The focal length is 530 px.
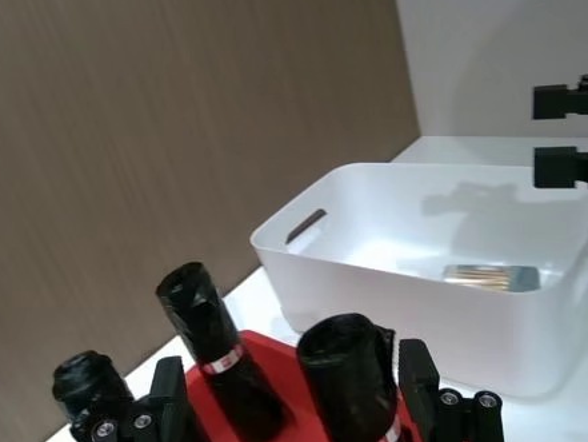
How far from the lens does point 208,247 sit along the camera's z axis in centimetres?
64.9

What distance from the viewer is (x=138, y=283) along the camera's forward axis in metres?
0.582

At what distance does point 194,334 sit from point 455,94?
65.5cm

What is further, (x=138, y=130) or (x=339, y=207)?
(x=339, y=207)

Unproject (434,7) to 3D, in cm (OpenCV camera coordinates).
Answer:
(21.9, -33.4, 81.4)

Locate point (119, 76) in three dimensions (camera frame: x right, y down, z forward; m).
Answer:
(-0.182, -0.150, 0.532)

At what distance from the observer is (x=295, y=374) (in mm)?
448

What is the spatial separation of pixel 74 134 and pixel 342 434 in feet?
1.230

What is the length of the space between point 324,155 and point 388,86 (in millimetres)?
189

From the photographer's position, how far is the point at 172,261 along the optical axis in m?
0.611

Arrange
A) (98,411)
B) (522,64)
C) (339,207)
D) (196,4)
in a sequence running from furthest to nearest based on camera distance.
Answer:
(522,64) > (339,207) > (196,4) > (98,411)

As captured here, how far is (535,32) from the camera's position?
744mm

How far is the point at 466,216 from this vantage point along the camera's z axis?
1.912 feet

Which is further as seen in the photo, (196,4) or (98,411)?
(196,4)

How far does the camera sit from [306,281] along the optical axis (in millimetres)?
502

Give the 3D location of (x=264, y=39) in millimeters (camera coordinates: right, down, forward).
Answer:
(-38, -234, 667)

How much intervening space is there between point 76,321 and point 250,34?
1.291ft

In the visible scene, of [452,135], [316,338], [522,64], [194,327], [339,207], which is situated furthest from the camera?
[452,135]

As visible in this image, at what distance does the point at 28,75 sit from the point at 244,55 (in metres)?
0.268

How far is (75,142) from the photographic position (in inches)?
19.98

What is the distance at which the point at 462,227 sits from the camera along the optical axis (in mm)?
592

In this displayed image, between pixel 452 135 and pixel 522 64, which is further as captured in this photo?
pixel 452 135

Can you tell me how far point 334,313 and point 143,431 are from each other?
1.200ft
